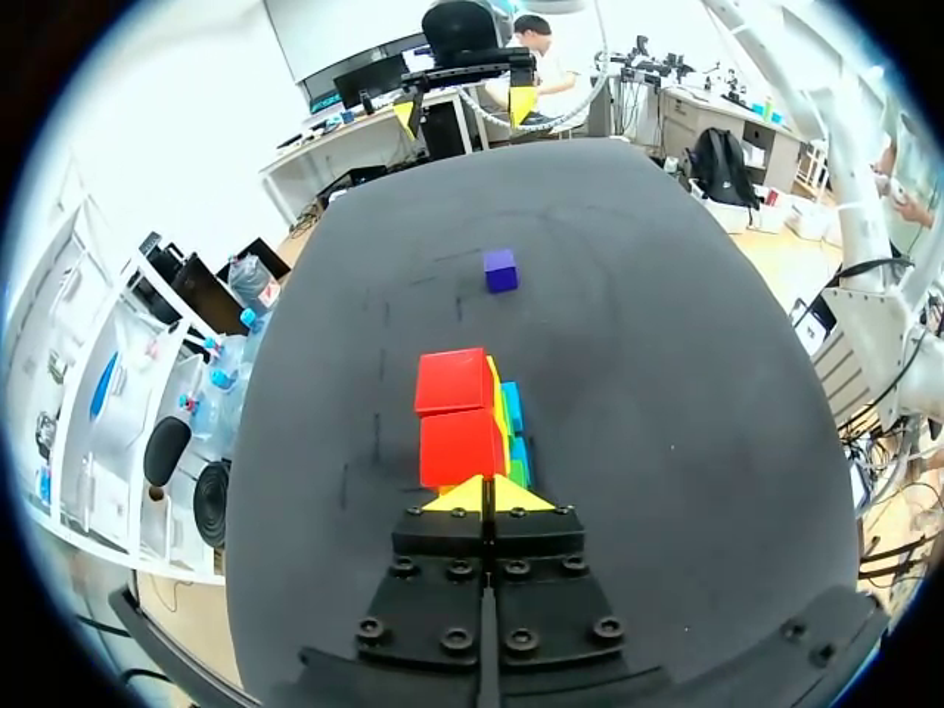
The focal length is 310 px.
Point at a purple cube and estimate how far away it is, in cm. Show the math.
Location: (499, 261)
Endpoints: (498, 251), (503, 291)
Size in pixels = sqrt((503 - 498)**2 + (291 - 251)**2) = 40 px
True size ~ 4.1 cm
Distance = focal length * true size / size in pixels = 310 * 4.1 / 40 = 31.8 cm
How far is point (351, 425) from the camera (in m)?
0.27
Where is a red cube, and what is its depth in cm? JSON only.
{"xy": [453, 382], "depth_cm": 13.3}
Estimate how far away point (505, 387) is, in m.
0.23
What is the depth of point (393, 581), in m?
0.06
